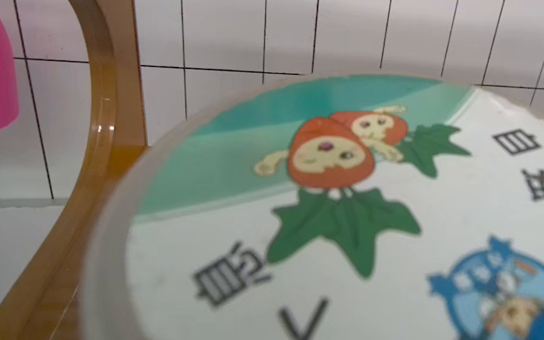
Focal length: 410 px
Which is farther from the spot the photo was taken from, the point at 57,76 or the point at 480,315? The more distant is the point at 57,76.
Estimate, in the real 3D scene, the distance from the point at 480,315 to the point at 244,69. That's roughly 40.3cm.
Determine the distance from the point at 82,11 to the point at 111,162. It comes to 6.5cm.
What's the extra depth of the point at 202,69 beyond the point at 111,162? It's 22.4cm deeper.
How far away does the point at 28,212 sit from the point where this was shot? Its depth is about 45.2cm.
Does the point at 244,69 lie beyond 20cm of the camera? Yes.
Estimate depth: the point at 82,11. Estimated at 18.7cm.
